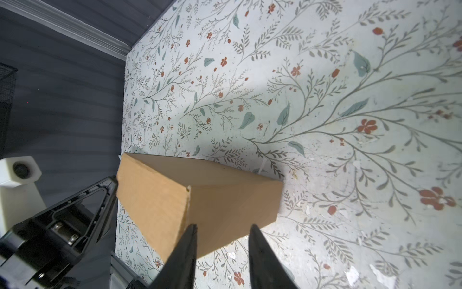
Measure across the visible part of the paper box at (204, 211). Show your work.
Real size ≈ 18.5 cm
Endpoints: (122, 204), (276, 218)
Size in pixels = √((276 - 122)² + (218 - 204)²) = 155 px
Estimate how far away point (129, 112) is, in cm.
59.0
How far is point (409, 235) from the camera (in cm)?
14.9
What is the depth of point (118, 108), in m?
0.658
